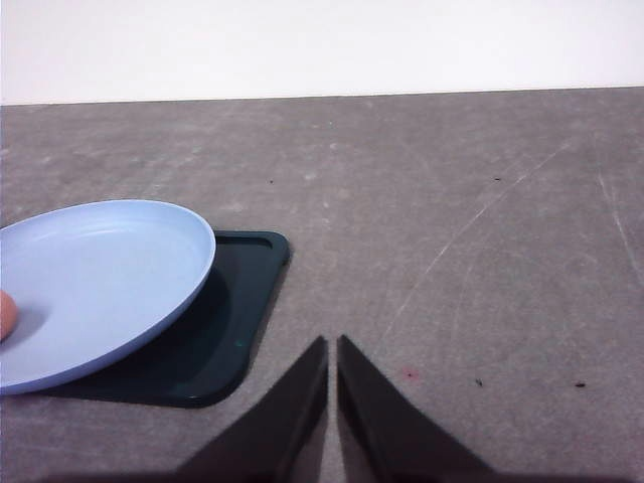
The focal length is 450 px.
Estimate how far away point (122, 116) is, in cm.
66.9
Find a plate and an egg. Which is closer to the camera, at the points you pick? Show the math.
Plate: at (99, 276), depth ≈ 33.3 cm
Egg: at (7, 306), depth ≈ 27.7 cm
Comparison: 27.7 < 33.3
Closer: egg
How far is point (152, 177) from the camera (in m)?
0.490
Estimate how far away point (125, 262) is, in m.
0.345
